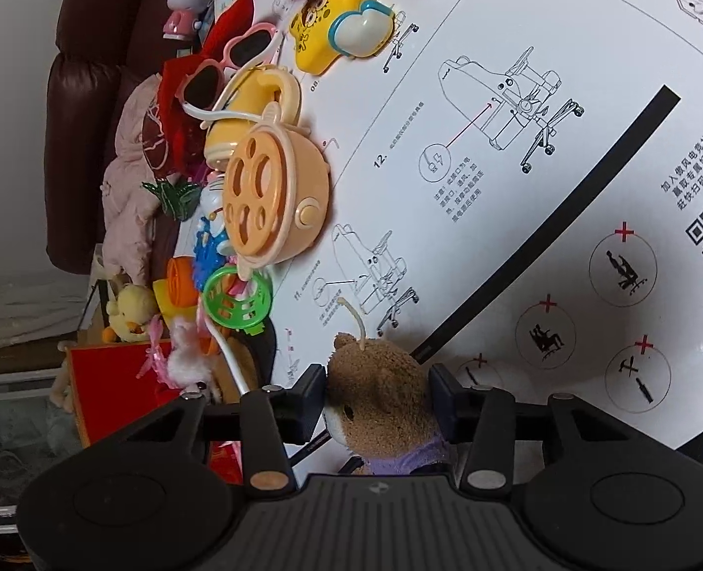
(1) How far does the red box @ (117,389) sit from the brown sofa @ (87,92)? Give it in cm.
Solution: 86.4 cm
(2) distance from point (373,243) to point (420,267)? Give it in cm.
Solution: 3.9 cm
(3) Check whether the distance from the camera to the brown sofa @ (87,92) is below 40 cm. Yes or no?
Solution: no
(4) What's the range from the camera to the red box @ (117,389)? Give it in cm.
Solution: 41.0 cm
(5) Could you estimate how far point (373,243) is from the camera? Give it in cm.
Solution: 22.2 cm
(6) Judging by depth only, is point (416,232) nearer to the viewer than point (560,343)? Yes or no?
Solution: no
(7) What's the distance from my viewpoint to point (617,388)? Give it in cm.
Solution: 12.0 cm
